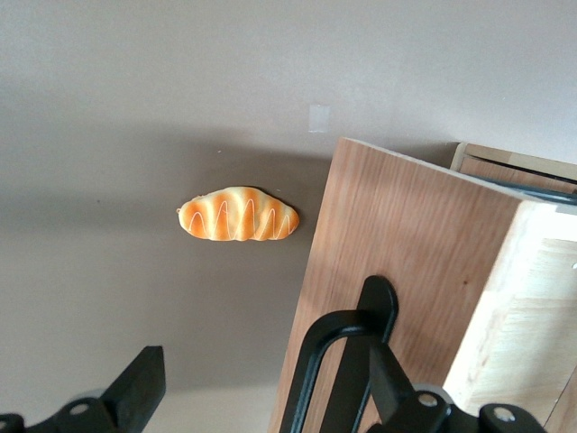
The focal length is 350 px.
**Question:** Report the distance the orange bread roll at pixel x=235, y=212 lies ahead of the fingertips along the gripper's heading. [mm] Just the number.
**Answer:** 216

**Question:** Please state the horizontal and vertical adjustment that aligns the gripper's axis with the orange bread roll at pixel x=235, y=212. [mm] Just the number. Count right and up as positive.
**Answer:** (-46, 27)

